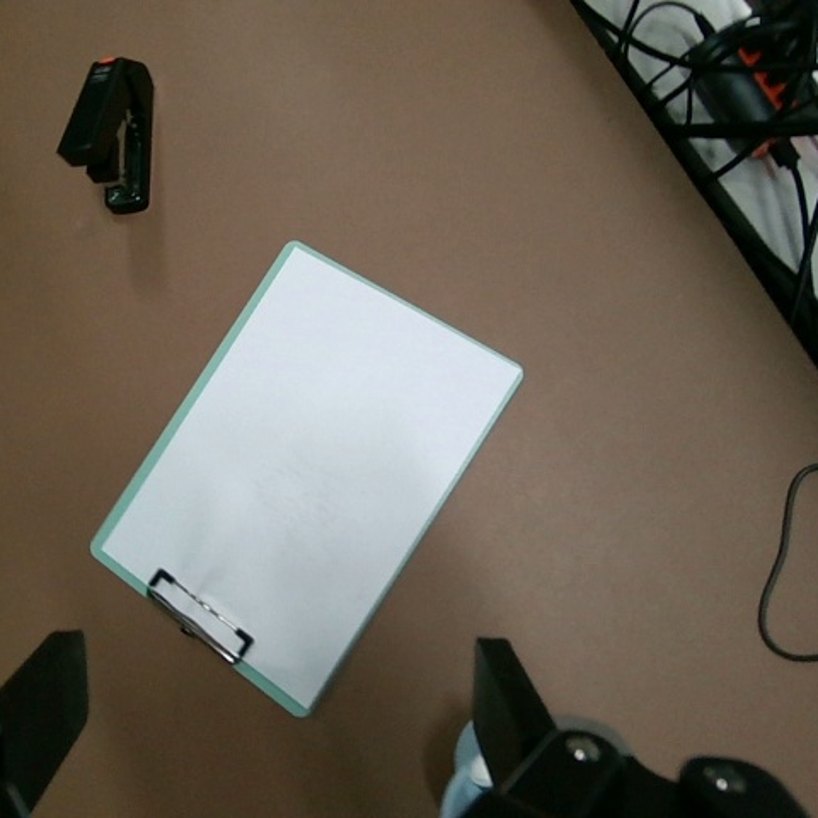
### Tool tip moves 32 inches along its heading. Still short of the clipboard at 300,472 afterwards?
No

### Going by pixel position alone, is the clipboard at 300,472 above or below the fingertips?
Above

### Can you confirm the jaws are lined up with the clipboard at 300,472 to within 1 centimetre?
No

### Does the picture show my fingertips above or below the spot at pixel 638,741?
Above

